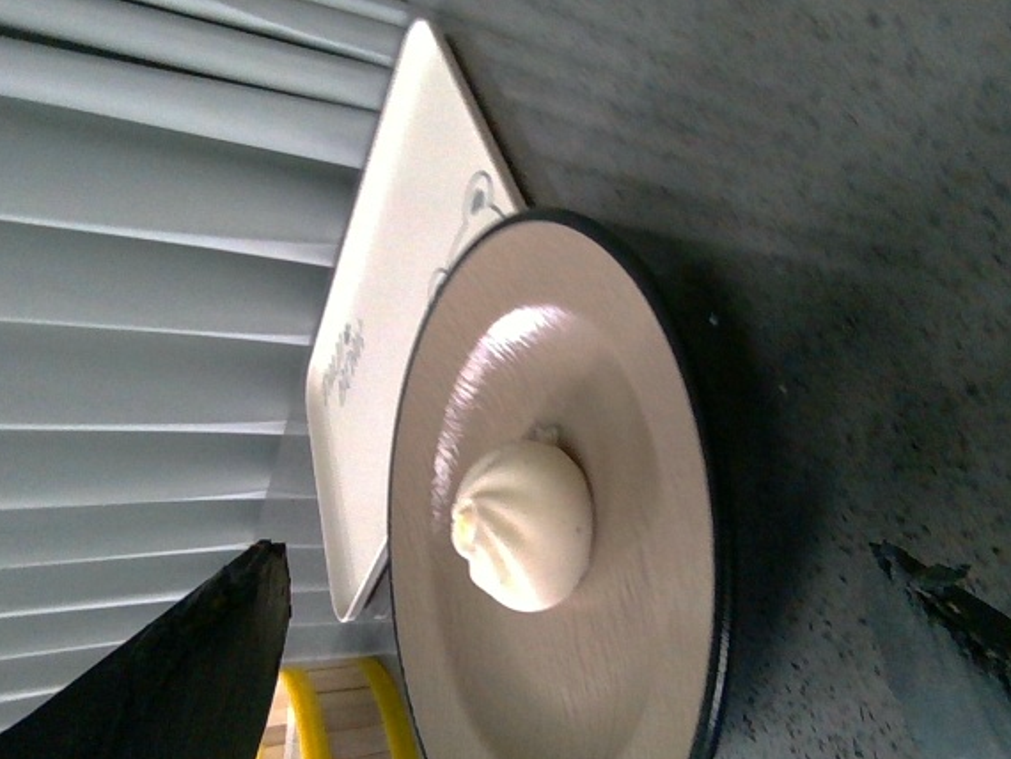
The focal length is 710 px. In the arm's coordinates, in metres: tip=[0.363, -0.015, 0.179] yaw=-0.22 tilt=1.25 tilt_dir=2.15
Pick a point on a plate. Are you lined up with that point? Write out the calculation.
Plate: pixel (618, 715)
Where the gripper would land if lowered vertically: (996, 561)
Error right in the picture ≈ -0.100 m
Error up in the picture ≈ -0.048 m
Picture right, in the arm's axes = (cos(yaw), sin(yaw)) = (cos(-0.22), sin(-0.22)) = (0.976, -0.218)
Picture up, in the arm's axes = (-sin(yaw), cos(yaw)) = (0.218, 0.976)
Move = error right × picture right + error up × picture up = -0.100 × (0.976, -0.218) + (-0.048) × (0.218, 0.976) = (-0.108, -0.025) m
New position = tip + move = (0.363, -0.015) + (-0.108, -0.025) = (0.255, -0.040) m
Length of the move = √((-0.108)² + (-0.025)²) = 0.111 m
Lined up (within 0.02 m)? 0.111 ≥ 0.02, so no
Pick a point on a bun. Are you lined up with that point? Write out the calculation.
Bun: pixel (525, 518)
Where the gripper would land if lowered vertically: (996, 561)
Error right in the picture ≈ -0.113 m
Error up in the picture ≈ 0.011 m
Picture right, in the arm's axes = (cos(yaw), sin(yaw)) = (cos(-0.22), sin(-0.22)) = (0.976, -0.218)
Picture up, in the arm's axes = (-sin(yaw), cos(yaw)) = (0.218, 0.976)
Move = error right × picture right + error up × picture up = -0.113 × (0.976, -0.218) + 0.011 × (0.218, 0.976) = (-0.108, 0.035) m
New position = tip + move = (0.363, -0.015) + (-0.108, 0.035) = (0.255, 0.020) m
Length of the move = √((-0.108)² + 0.035²) = 0.114 m
Lined up (within 0.02 m)? 0.114 ≥ 0.02, so no
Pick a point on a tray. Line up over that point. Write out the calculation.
Tray: pixel (394, 272)
Where the gripper would land if lowered vertically: (996, 561)
Error right in the picture ≈ -0.374 m
Error up in the picture ≈ 0.192 m
Picture right, in the arm's axes = (cos(yaw), sin(yaw)) = (cos(-0.22), sin(-0.22)) = (0.976, -0.218)
Picture up, in the arm's axes = (-sin(yaw), cos(yaw)) = (0.218, 0.976)
Move = error right × picture right + error up × picture up = -0.374 × (0.976, -0.218) + 0.192 × (0.218, 0.976) = (-0.323, 0.269) m
New position = tip + move = (0.363, -0.015) + (-0.323, 0.269) = (0.040, 0.254) m
Length of the move = √((-0.323)² + 0.269²) = 0.420 m
Lined up before the move (within 0.02 m)? 0.420 ≥ 0.02, so no
